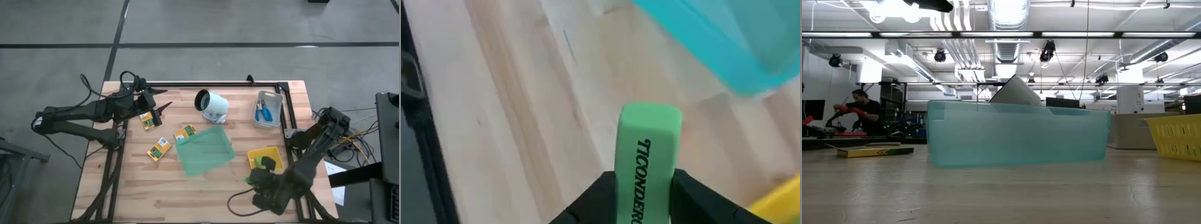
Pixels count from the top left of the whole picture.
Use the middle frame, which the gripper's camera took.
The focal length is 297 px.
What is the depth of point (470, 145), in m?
0.28
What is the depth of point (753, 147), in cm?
27.1
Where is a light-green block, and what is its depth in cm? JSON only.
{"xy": [643, 193], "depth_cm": 9.9}
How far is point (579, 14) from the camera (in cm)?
30.6
